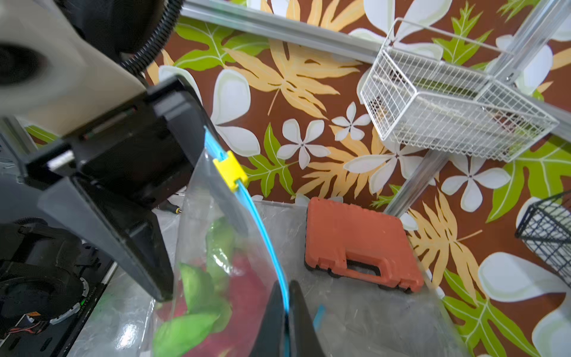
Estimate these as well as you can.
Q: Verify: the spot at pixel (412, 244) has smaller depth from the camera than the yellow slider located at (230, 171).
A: no
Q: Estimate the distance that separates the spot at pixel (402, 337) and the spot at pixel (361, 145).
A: roughly 40.9 centimetres
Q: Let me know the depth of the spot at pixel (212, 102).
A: roughly 44.6 centimetres
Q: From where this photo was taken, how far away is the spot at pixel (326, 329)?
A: roughly 39.3 centimetres
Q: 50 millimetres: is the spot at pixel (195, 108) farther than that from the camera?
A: yes
